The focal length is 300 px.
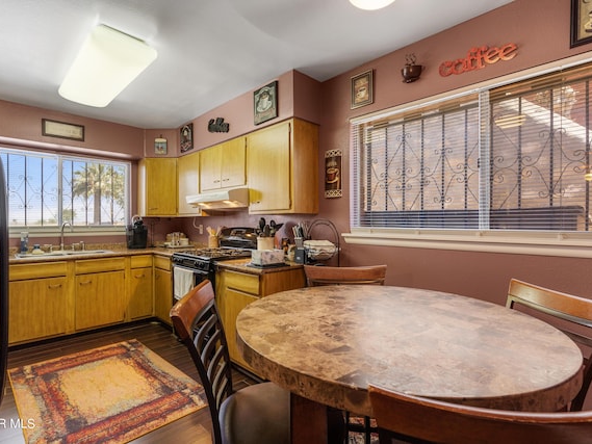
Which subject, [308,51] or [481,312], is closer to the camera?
[481,312]

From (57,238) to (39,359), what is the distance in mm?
1558

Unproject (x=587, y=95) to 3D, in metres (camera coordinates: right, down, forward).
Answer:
(1.53, -0.67, 1.59)

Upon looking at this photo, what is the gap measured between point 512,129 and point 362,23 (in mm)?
1153

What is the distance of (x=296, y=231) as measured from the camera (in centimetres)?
276

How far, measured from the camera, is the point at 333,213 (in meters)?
2.72

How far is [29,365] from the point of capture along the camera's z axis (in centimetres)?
264

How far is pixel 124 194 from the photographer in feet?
14.3

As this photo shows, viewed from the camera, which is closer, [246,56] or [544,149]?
[544,149]

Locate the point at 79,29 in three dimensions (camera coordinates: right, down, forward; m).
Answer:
(-1.45, -1.29, 2.03)

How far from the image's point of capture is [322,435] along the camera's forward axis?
869 millimetres

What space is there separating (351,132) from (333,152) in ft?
0.77

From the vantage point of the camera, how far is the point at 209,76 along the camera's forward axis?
2.74m

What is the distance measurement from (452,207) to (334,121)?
1261 millimetres

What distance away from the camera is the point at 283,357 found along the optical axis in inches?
31.7

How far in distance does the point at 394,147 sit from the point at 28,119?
3.91 meters

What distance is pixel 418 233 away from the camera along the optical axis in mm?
2220

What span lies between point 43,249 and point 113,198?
105 centimetres

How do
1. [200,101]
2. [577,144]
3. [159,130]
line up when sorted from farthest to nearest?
[159,130], [200,101], [577,144]

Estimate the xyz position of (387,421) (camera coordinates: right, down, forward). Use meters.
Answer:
(0.15, 0.32, 0.49)

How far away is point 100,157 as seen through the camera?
4.12 meters

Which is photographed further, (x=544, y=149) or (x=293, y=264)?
(x=293, y=264)

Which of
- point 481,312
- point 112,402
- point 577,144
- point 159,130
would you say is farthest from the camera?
point 159,130
